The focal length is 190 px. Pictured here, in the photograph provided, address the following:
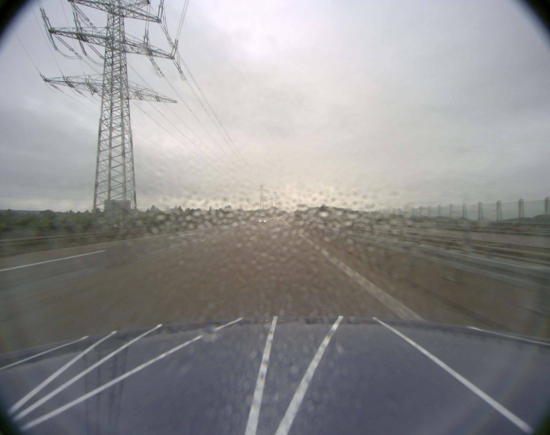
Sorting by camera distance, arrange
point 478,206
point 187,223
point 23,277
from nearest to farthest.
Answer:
1. point 23,277
2. point 478,206
3. point 187,223

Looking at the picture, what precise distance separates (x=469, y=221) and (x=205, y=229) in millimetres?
37353

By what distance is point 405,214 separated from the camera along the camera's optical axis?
125ft

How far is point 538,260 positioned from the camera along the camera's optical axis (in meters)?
4.39

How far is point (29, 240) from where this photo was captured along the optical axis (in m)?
12.0

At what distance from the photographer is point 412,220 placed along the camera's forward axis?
3635cm

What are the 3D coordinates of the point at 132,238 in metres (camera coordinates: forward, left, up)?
(18.16, 13.47, -1.76)

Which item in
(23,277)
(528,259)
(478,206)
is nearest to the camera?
(528,259)

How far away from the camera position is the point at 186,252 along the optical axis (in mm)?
9965

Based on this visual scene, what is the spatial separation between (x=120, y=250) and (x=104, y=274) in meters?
6.43

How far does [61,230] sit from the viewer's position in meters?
13.8

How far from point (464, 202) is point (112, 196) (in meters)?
72.2

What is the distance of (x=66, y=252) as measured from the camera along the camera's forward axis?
11.1m

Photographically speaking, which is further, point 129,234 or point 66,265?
point 129,234

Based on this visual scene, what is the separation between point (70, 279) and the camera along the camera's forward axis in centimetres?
585

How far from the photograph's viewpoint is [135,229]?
20848 mm

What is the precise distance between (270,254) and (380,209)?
156ft

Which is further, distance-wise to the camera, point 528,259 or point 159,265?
point 159,265

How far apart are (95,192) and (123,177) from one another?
262 inches

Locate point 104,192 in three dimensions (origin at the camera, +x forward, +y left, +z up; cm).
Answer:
(4484, 3991, 630)

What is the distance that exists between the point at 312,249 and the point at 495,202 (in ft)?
88.5

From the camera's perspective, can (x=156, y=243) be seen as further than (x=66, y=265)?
Yes

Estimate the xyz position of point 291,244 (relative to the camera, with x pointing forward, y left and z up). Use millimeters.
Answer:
(11640, -957, -1476)
